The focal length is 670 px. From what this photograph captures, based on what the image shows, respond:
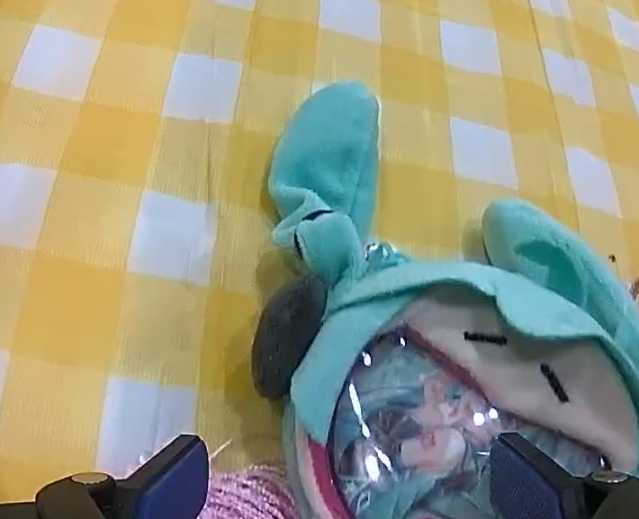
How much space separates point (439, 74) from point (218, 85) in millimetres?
95

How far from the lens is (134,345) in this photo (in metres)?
0.184

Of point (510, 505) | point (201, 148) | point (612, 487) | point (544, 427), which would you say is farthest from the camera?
point (201, 148)

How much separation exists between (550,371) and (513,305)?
0.062ft

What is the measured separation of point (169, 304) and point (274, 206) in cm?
4.9

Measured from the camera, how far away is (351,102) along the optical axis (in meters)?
0.225

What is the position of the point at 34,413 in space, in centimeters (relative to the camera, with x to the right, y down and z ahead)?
(-7.7, 4.1, 16.6)

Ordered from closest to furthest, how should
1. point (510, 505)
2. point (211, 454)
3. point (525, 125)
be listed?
point (510, 505)
point (211, 454)
point (525, 125)

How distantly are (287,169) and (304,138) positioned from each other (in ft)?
0.041

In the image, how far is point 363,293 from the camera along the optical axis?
16.0 cm

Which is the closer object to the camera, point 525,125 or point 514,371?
point 514,371

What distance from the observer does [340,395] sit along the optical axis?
15.0cm

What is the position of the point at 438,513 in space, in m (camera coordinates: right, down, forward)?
(0.027, 0.057, 0.143)

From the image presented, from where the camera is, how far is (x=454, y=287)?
0.529 ft

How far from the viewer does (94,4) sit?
0.785ft

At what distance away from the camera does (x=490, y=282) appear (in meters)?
0.160

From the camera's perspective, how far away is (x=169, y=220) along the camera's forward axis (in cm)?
20.7

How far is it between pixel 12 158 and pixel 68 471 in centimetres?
10.3

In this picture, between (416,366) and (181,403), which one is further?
(181,403)

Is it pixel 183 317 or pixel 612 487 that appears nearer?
pixel 612 487

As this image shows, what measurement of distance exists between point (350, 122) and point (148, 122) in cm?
6.9

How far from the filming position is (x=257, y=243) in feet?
0.695

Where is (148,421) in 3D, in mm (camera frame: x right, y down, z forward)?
(-47, 44, 175)
